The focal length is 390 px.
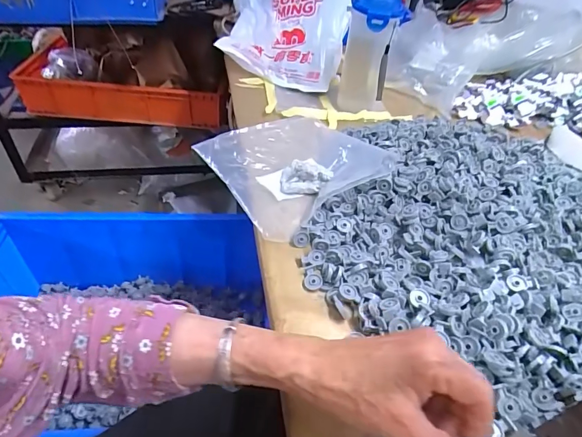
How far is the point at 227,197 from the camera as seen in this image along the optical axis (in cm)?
154.2

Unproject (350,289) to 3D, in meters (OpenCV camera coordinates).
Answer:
(0.062, 0.074, 0.409)

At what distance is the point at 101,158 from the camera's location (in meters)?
1.527

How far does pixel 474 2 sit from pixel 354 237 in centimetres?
74.6

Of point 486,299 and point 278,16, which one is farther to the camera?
point 278,16

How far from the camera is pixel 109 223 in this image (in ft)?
2.522

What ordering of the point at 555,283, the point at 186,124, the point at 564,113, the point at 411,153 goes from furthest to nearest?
the point at 186,124 > the point at 564,113 > the point at 411,153 > the point at 555,283

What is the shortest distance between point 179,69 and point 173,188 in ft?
1.636

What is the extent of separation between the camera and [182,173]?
4.737 ft

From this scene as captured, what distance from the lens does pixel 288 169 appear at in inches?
21.83

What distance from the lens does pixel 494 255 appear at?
0.422 meters

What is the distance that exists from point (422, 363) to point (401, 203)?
0.911ft

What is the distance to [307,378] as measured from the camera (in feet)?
0.882

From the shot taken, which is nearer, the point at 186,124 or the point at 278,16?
the point at 278,16

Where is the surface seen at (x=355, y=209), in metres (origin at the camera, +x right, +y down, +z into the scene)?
(0.079, -0.011, 0.482)

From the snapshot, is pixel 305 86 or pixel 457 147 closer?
pixel 457 147

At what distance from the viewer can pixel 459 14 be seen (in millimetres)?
879

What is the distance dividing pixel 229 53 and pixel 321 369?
65.5 centimetres

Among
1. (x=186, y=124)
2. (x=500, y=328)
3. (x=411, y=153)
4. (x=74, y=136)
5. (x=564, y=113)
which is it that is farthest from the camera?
(x=74, y=136)

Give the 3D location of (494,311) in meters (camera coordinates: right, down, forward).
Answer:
(0.187, 0.086, 0.360)

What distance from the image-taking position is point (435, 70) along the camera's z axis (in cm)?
75.2

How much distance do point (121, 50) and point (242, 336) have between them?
132.5 cm

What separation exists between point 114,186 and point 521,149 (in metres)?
1.456
